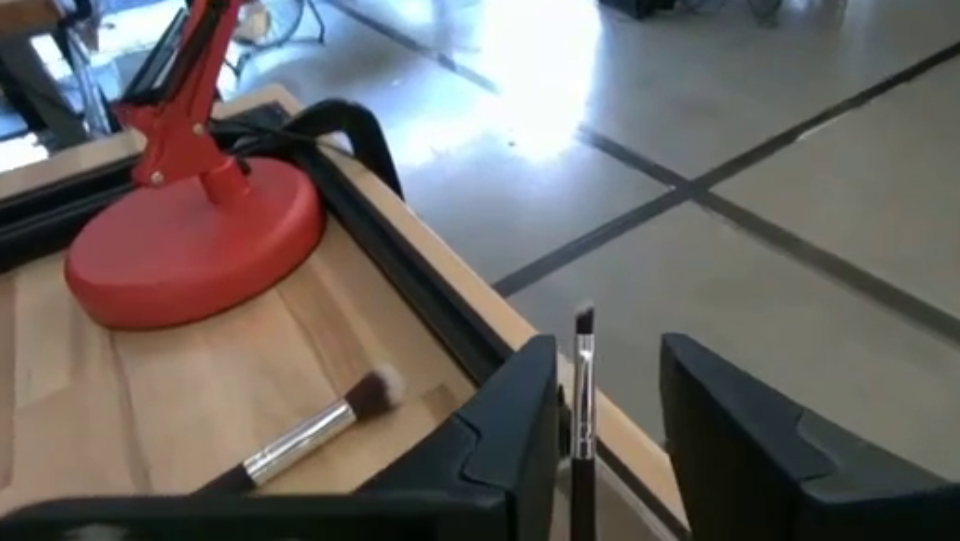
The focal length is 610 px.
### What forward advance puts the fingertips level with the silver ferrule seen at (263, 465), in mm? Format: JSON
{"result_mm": 105}

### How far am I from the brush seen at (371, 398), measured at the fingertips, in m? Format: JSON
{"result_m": 0.185}

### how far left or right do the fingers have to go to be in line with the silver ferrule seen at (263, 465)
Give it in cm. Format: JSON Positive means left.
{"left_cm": 13.2}

